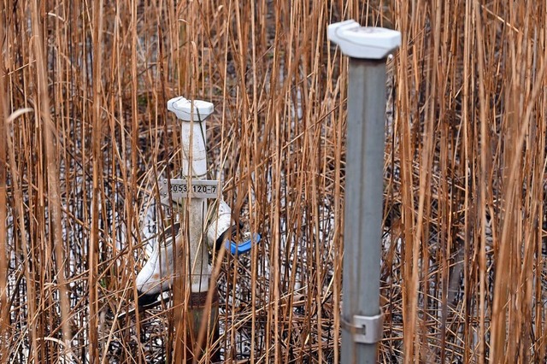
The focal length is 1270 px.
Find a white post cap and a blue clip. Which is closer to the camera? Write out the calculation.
White post cap: pixel (363, 39), depth ≈ 216.8 cm
Blue clip: pixel (242, 245), depth ≈ 312.5 cm
Compare the depths: 216.8 < 312.5
Closer to the camera: white post cap
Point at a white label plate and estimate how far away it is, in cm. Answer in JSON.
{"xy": [185, 188], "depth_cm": 307.2}
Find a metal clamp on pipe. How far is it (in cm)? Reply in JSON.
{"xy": [365, 328], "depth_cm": 229.3}
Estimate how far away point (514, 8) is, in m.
2.76
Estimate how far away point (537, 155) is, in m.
2.87
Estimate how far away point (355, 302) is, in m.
2.29
